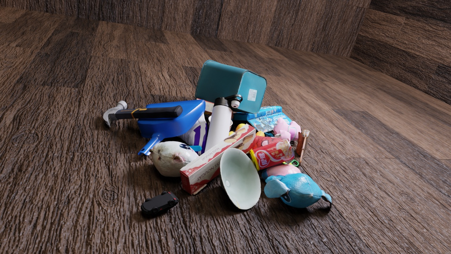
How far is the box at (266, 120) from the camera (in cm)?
139.6
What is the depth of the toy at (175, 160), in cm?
94.9
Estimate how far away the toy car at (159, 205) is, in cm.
79.1
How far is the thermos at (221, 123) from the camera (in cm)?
103.8
